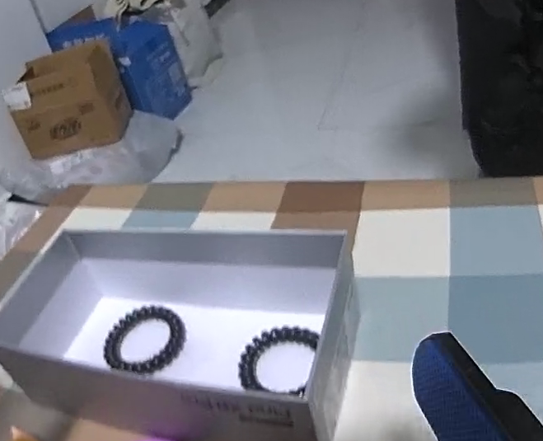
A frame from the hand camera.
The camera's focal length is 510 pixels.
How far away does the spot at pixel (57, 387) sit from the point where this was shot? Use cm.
around 24.1 centimetres
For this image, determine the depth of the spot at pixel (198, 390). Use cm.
around 19.5 centimetres
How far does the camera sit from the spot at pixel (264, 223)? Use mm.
around 375 millimetres
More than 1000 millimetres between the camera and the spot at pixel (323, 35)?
yes
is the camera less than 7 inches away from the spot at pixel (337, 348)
no
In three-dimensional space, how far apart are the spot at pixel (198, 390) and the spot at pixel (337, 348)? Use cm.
around 6.8 centimetres
